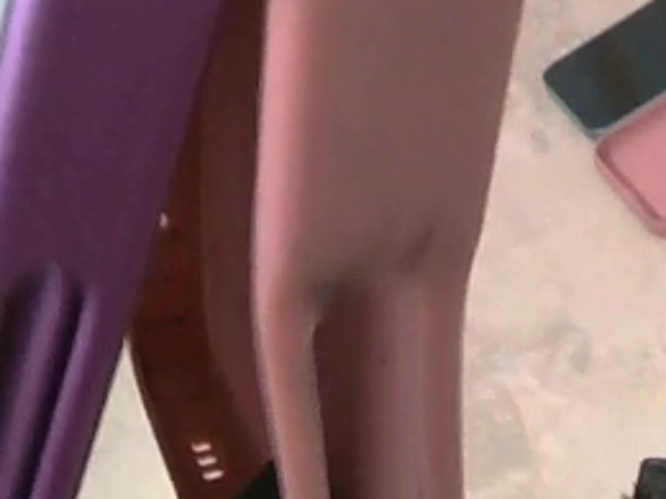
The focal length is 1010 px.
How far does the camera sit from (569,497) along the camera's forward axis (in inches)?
15.20

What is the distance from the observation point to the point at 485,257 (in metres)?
0.485

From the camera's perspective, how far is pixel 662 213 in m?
0.445

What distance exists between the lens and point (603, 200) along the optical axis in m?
0.470

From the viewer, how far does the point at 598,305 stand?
0.435 meters

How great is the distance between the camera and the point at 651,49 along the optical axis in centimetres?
50.8
